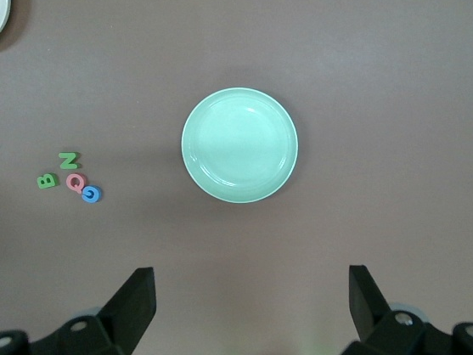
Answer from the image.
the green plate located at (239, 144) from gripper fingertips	42.5 centimeters
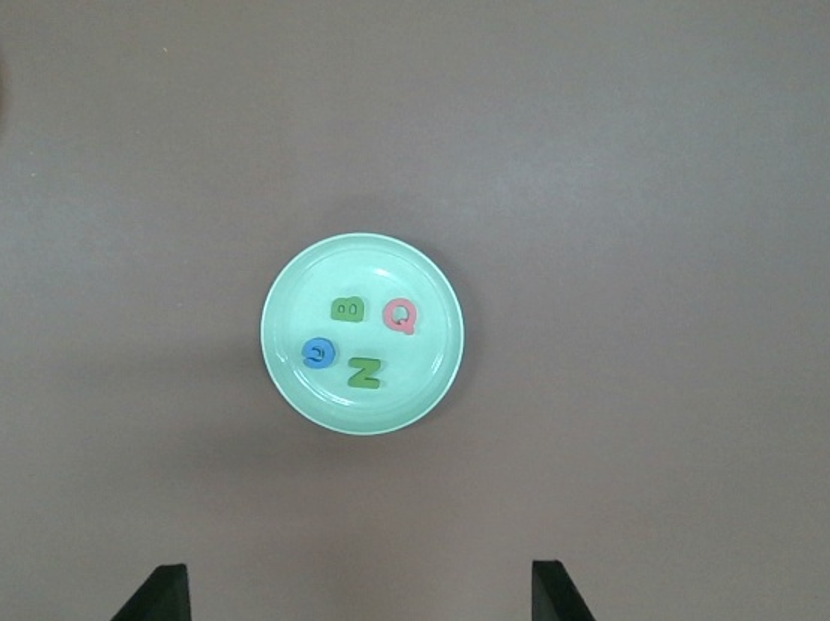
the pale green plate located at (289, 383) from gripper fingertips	43.2 centimeters
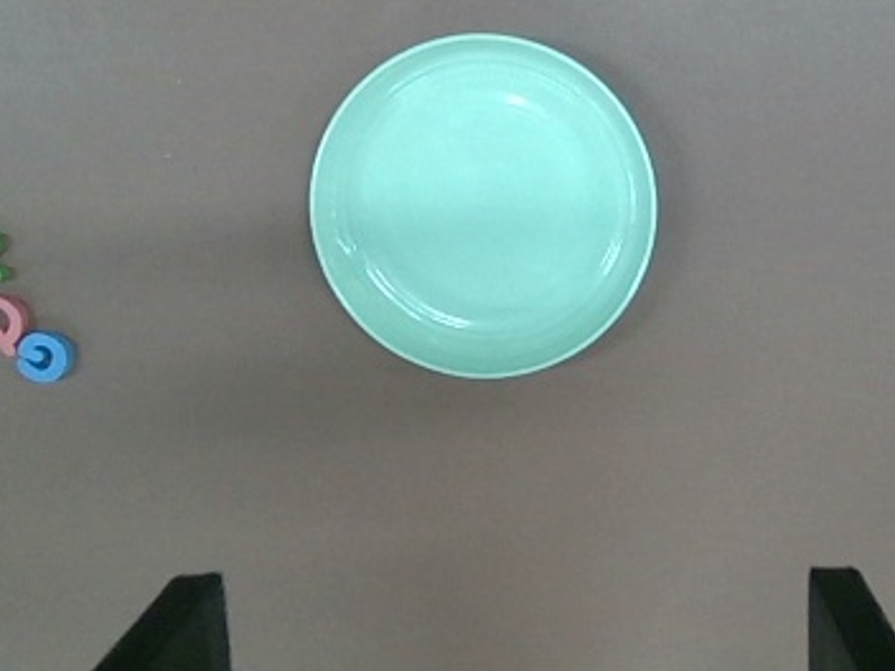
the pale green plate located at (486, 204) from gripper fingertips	42.8 centimeters
